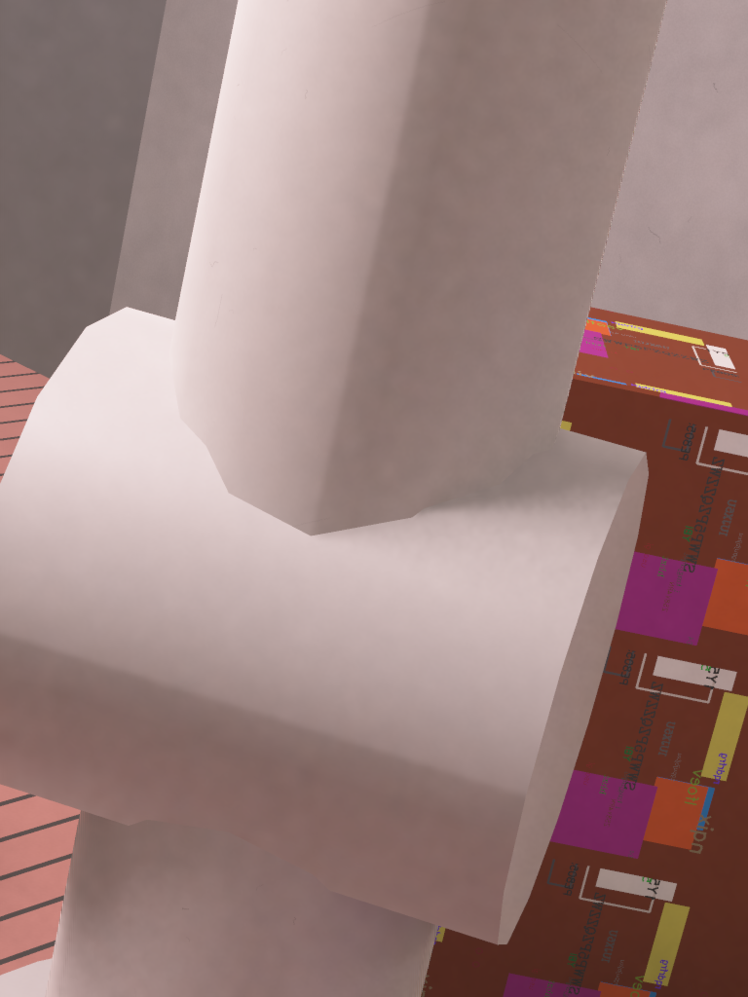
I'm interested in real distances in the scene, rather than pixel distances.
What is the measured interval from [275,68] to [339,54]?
0.013 m

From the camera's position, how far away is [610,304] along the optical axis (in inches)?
42.01

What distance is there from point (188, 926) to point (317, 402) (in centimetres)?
9.2

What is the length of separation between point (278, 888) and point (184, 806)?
2.1 centimetres

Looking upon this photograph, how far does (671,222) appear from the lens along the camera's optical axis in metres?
1.042

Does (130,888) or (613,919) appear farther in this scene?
(613,919)

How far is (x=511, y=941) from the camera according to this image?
51.4 cm

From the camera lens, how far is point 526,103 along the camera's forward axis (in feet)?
1.144

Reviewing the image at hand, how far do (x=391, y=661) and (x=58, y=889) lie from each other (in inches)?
9.13

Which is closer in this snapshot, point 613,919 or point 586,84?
point 586,84

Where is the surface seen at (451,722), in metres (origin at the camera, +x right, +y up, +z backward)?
(0.012, -0.034, -0.359)

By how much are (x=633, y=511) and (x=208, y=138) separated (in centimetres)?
83.7

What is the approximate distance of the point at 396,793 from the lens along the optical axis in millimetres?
364

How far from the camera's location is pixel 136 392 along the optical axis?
38.2cm

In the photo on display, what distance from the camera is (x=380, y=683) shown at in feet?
1.184

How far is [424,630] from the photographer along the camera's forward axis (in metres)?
0.359

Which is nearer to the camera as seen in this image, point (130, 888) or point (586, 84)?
point (586, 84)

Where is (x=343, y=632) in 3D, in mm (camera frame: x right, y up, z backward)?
(-5, -20, -362)

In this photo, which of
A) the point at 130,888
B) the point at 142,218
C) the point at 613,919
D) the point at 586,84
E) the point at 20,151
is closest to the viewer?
the point at 586,84

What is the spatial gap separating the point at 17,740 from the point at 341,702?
57 millimetres

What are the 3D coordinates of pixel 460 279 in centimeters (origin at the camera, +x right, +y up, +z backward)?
(1.3, 3.3, -35.5)

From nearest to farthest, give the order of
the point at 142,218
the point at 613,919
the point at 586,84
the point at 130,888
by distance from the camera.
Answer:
the point at 586,84
the point at 130,888
the point at 613,919
the point at 142,218

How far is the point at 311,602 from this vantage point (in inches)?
14.28
